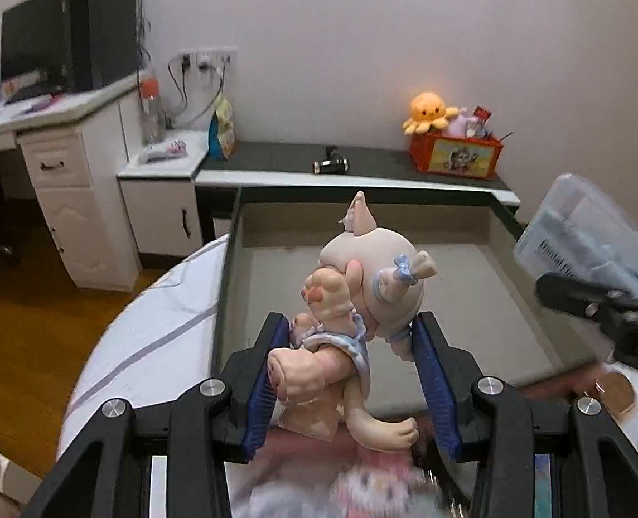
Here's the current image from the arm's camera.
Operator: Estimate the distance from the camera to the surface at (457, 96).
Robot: 1.219 metres
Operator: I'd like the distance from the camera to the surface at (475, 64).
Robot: 1.124 metres
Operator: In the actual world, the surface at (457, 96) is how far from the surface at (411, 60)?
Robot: 0.251 metres
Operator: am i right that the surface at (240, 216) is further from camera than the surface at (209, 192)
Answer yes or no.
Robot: No
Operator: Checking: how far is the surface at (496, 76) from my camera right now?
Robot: 1.146 metres
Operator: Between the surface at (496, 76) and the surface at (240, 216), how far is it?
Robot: 1.370 metres
